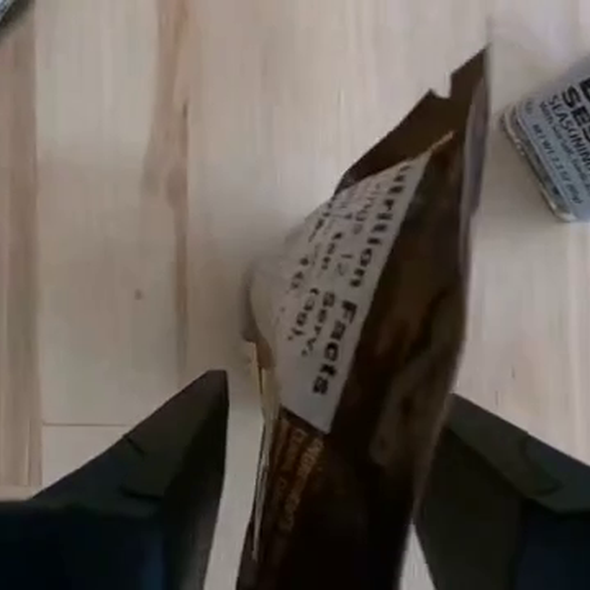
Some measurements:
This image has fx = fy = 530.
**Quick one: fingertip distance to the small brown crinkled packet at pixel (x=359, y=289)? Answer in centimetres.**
5.0

